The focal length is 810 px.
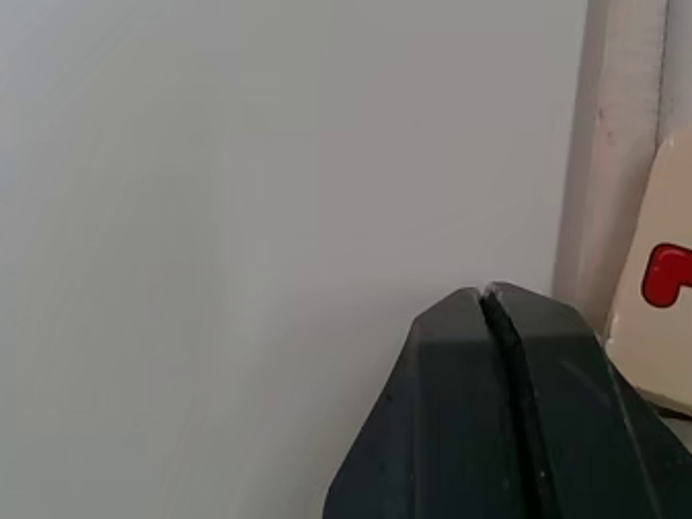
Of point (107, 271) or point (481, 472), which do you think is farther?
point (107, 271)

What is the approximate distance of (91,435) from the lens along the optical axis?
107mm

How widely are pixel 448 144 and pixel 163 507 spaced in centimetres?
5.9

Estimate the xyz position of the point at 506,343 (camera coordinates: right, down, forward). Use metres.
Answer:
(0.017, 0.009, 0.086)

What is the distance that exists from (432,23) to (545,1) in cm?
1.7

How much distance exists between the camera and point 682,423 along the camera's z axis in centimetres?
9.0

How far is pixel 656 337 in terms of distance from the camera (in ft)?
0.303

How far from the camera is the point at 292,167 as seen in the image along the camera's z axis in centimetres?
11.4

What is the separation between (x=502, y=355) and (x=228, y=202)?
0.048m

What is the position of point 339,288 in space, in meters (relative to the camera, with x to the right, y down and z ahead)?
(-0.001, 0.004, 0.107)

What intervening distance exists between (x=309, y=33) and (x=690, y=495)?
8.5cm

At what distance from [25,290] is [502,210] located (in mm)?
67

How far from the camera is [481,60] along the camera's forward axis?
0.113 m

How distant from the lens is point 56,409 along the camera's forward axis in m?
0.110

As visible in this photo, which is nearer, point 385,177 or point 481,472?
point 481,472

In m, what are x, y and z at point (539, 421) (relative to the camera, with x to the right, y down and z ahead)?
(0.017, 0.014, 0.069)

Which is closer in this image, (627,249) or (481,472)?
(481,472)

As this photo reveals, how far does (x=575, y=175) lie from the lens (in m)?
0.104

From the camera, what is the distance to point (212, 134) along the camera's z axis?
0.119 m

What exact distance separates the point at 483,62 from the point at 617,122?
21 mm

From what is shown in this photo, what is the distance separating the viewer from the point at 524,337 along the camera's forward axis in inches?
3.23
